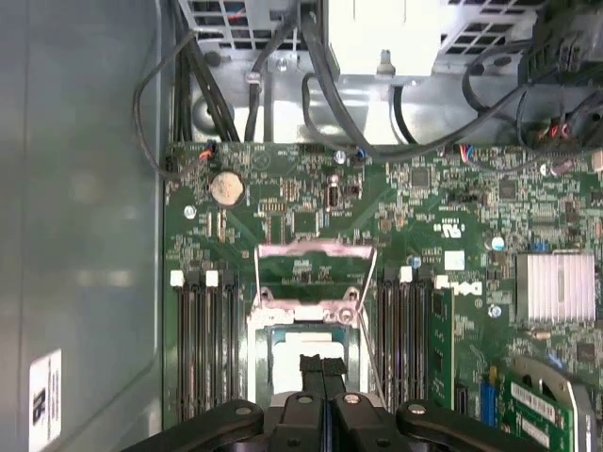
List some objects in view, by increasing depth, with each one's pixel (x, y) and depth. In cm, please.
- green motherboard: [449, 306]; 20.9 cm
- black cable: [289, 24]; 21.0 cm
- black cable: [188, 38]; 22.2 cm
- black memory slot: [198, 292]; 22.4 cm
- blue connector: [488, 393]; 23.1 cm
- black memory slot: [181, 362]; 23.2 cm
- black cable: [467, 90]; 23.2 cm
- black memory slot: [191, 304]; 23.2 cm
- silver heat sink: [555, 288]; 23.2 cm
- black memory slot: [204, 316]; 23.3 cm
- black memory slot: [232, 392]; 23.4 cm
- black memory slot: [380, 340]; 23.4 cm
- black cable: [518, 124]; 23.5 cm
- black memory slot: [397, 383]; 23.6 cm
- black memory slot: [389, 351]; 23.7 cm
- black cable: [403, 129]; 24.4 cm
- black cable: [319, 137]; 24.7 cm

